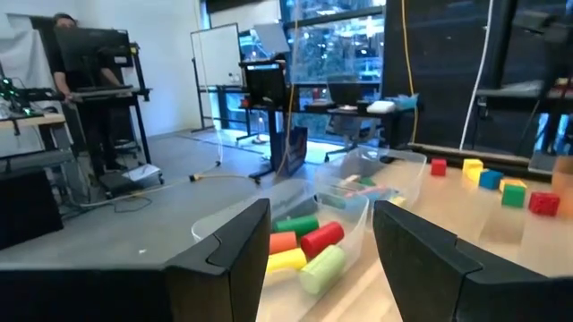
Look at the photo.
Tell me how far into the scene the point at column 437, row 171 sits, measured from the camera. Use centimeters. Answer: 65.6 cm
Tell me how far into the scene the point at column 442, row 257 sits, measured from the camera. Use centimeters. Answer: 6.4 cm
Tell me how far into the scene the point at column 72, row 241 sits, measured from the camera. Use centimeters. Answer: 205.4 cm
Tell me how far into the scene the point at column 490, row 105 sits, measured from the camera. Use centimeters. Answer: 99.1 cm
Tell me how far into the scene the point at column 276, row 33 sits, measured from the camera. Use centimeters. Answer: 341.8 cm
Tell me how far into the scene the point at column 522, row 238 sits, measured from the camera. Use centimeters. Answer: 41.1 cm
